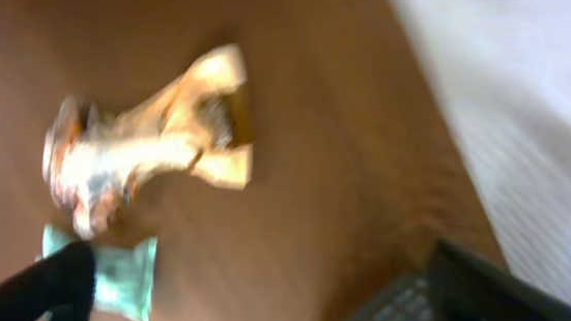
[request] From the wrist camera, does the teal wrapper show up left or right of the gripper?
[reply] left
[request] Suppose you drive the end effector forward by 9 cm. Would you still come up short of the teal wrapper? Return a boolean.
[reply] True
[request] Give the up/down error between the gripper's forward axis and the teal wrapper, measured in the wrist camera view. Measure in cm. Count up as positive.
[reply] -20.3
